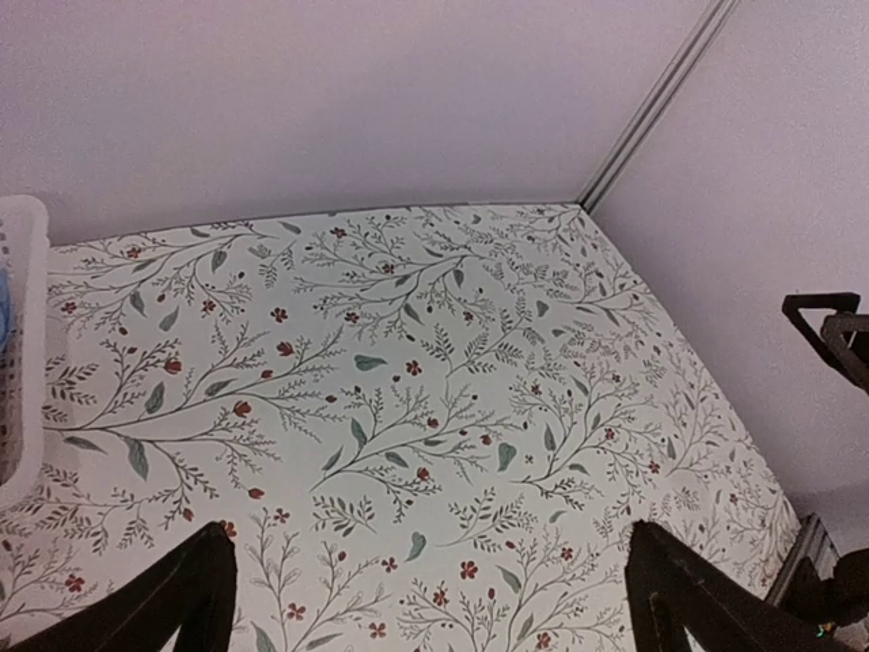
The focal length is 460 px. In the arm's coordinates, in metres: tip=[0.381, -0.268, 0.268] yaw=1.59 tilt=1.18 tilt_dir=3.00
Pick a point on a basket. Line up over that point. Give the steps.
Basket: pixel (29, 386)
Where the gripper would land: (296, 611)
Error right in the image ≈ -0.197 m
Error up in the image ≈ 0.080 m
Image right, in the arm's axes = (cos(yaw), sin(yaw)) = (cos(1.59), sin(1.59)) = (-0.019, 1.000)
Image up, in the arm's axes = (-sin(yaw), cos(yaw)) = (-1.000, -0.019)
Move = error right × image right + error up × image up = -0.197 × (-0.019, 1.000) + 0.080 × (-1.000, -0.019) = (-0.076, -0.199) m
Goal = tip + move = (0.381, -0.268) + (-0.076, -0.199) = (0.305, -0.467) m
Length of the move = √((-0.076)² + (-0.199)²) = 0.213 m
Already lined up (within 0.02 m)? 0.213 ≥ 0.02, so no
